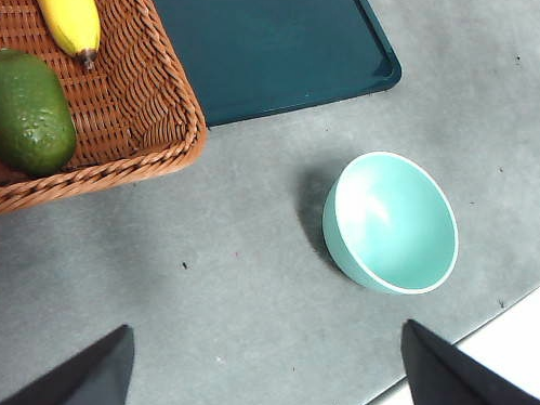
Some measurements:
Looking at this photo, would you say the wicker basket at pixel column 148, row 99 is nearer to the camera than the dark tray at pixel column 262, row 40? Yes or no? yes
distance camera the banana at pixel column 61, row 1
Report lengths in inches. about 13.7 inches
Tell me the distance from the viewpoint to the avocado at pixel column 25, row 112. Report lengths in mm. about 290 millimeters
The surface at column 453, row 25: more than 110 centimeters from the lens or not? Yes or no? no
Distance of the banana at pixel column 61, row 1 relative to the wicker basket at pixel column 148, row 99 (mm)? about 87 millimeters
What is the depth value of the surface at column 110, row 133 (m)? about 0.368 meters
